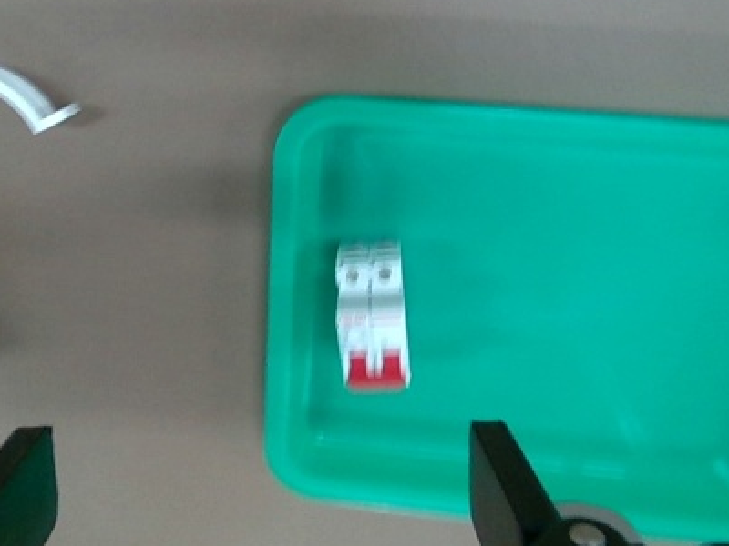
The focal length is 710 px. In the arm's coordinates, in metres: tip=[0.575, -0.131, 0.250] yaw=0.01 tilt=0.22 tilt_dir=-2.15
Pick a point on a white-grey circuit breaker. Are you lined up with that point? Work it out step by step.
White-grey circuit breaker: pixel (374, 315)
Where the gripper would land: (338, 154)
Error right in the image ≈ 0.022 m
Error up in the image ≈ -0.071 m
Image right, in the arm's axes = (cos(yaw), sin(yaw)) = (cos(0.01), sin(0.01)) = (1.000, 0.010)
Image up, in the arm's axes = (-sin(yaw), cos(yaw)) = (-0.010, 1.000)
Move = error right · image right + error up · image up = 0.022 · (1.000, 0.010) + (-0.071) · (-0.010, 1.000) = (0.023, -0.071) m
Goal = tip + move = (0.575, -0.131) + (0.023, -0.071) = (0.598, -0.202) m
Distance to move = √(0.023² + (-0.071)²) = 0.075 m
Lined up (within 0.02 m)? 0.075 ≥ 0.02, so no
